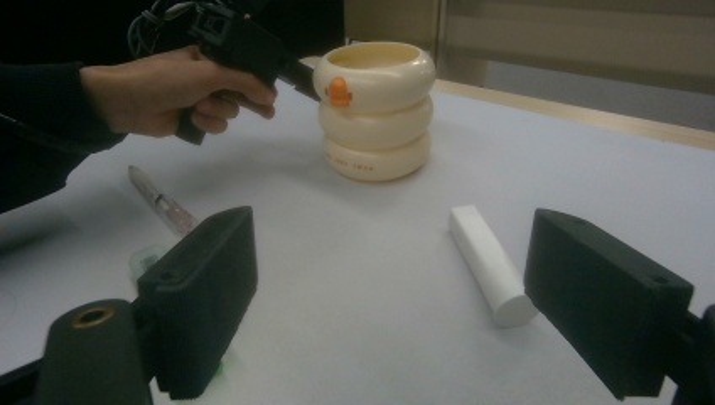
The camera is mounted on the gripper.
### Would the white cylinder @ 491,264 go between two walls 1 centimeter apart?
no

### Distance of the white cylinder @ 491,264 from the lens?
about 215 millimeters

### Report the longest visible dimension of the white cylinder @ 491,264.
about 87 millimeters

